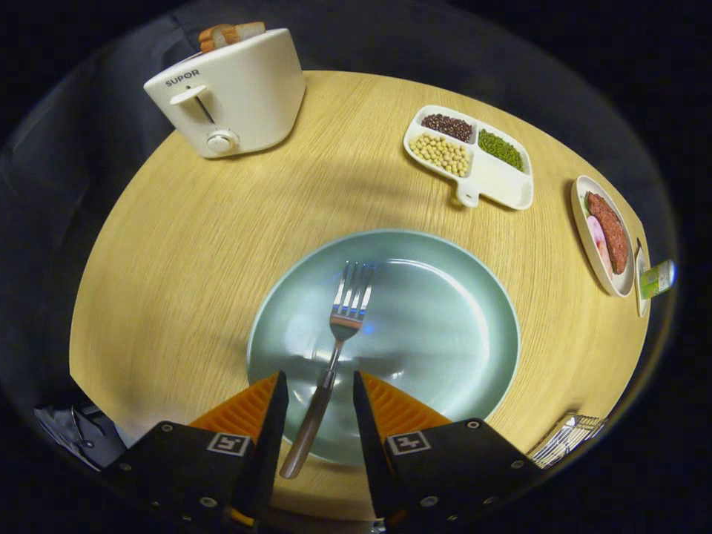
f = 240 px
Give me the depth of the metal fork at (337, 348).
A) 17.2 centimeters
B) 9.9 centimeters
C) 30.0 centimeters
A)
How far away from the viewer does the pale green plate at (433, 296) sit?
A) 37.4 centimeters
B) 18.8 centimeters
B)
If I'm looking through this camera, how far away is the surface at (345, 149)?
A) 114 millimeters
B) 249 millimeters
B)
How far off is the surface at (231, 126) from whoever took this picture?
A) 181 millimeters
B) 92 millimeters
A)
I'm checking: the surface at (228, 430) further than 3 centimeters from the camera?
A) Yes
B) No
A)
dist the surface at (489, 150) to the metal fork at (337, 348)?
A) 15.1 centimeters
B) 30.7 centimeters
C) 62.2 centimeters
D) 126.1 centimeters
B)
